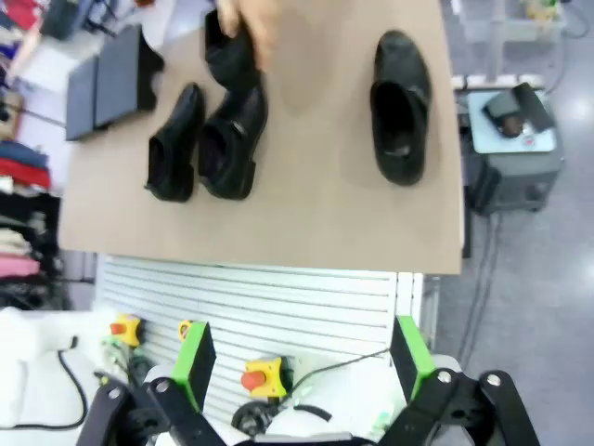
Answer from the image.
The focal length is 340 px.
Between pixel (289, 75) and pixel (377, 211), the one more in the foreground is pixel (377, 211).
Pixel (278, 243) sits 22.6 inches from the camera.
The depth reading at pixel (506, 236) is 45.5 inches.
